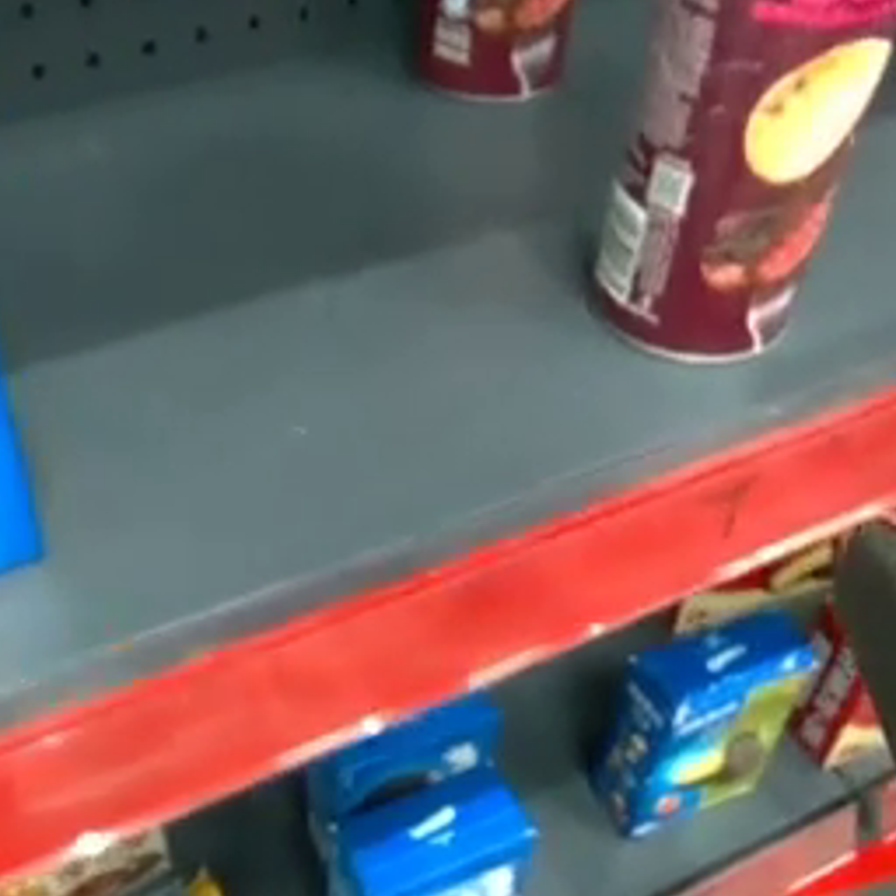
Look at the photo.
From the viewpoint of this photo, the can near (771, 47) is 29.3cm away.
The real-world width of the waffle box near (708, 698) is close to 12.9cm.
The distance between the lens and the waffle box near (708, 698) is 63.5cm.
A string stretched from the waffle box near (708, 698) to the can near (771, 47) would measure 40.5cm.
